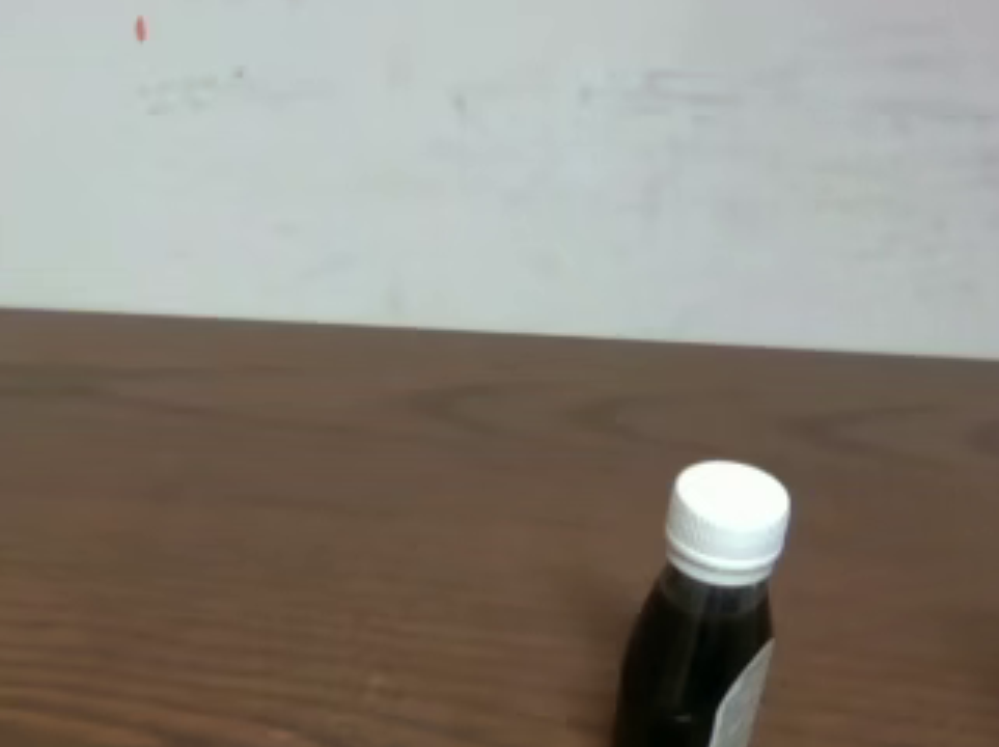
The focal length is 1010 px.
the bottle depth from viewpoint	0.269 m
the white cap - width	0.028 m
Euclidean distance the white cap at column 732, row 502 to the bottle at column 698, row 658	0.044 m
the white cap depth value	0.256 m
